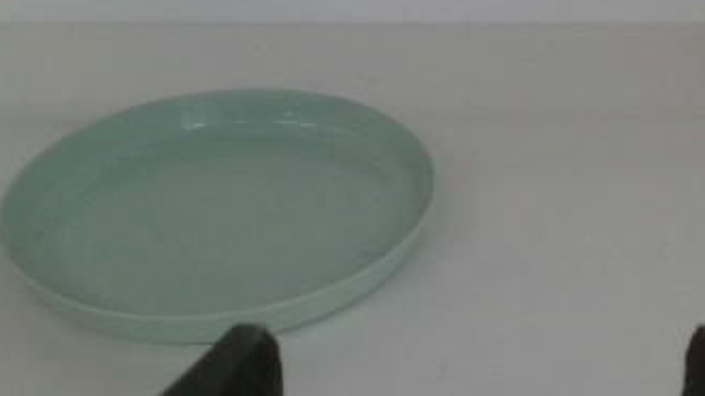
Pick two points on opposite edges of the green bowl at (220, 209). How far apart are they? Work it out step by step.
Physical size ≈ 18.5 cm
Edges: (7, 252), (433, 177)
Size in pixels = √((433 − 7)² + (252 − 177)²) = 433 px
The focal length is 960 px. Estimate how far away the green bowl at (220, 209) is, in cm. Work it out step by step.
Distance = focal length × physical size / size in pixels = 960 × 18.5 / 433 = 41.0 cm
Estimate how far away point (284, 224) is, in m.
0.437
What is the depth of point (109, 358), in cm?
36.1
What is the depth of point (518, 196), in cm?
46.2
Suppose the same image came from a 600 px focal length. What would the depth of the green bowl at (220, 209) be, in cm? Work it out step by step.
Distance = focal length × physical size / size in pixels = 600 × 18.5 / 433 = 25.6 cm
